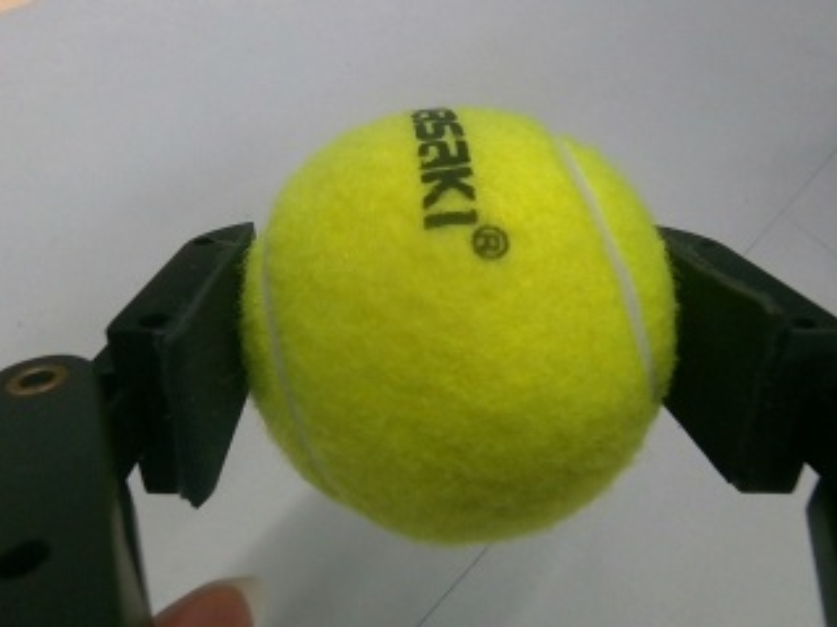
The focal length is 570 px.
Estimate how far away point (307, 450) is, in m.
0.086
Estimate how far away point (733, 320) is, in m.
0.085
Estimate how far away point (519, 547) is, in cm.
18.0
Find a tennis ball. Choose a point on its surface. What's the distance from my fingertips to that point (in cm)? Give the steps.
Where the fingertips would meet: pixel (435, 289), depth ≈ 10.8 cm
Tennis ball: pixel (459, 306), depth ≈ 7.4 cm
Forward = object depth − fingertip depth = 7.4 − 10.8 = -3.4 cm
Right of the fingertips ≈ 0.2 cm
Down from the fingertips ≈ 0.4 cm
Total distance = √(forward² + right² + down²) = √((-3.4)² + 0.2² + 0.4²) = 3.4 cm
